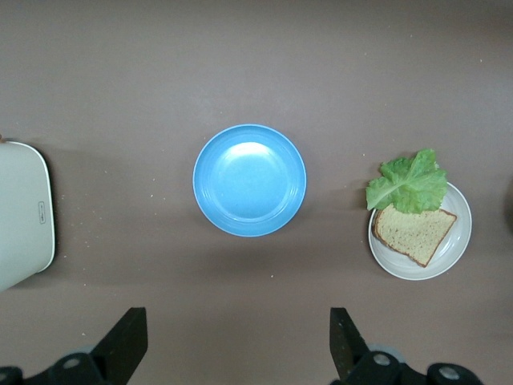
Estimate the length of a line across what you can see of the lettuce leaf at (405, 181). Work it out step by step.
Real span ≈ 10.4 cm
Edge pixels: (403, 157), (408, 213)
Span in the image = √((408 - 403)² + (213 - 157)²) = 56 px
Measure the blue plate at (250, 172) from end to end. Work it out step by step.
Real span ≈ 19.8 cm
Edge pixels: (249, 124), (249, 236)
Span in the image = 236 - 124 = 112 px
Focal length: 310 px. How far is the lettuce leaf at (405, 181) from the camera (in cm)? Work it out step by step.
Distance from the camera = focal length · real span / span in the image = 310 · 10.4 / 56 = 57.6 cm
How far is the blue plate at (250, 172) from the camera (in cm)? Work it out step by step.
Distance from the camera = focal length · real span / span in the image = 310 · 19.8 / 112 = 54.8 cm
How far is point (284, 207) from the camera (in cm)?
56.8
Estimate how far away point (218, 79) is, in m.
0.54
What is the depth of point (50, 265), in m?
0.57
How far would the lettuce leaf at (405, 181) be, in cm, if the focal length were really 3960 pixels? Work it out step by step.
Distance from the camera = focal length · real span / span in the image = 3960 · 10.4 / 56 = 735.4 cm
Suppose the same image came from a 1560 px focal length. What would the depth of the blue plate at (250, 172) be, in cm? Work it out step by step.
Distance from the camera = focal length · real span / span in the image = 1560 · 19.8 / 112 = 275.8 cm
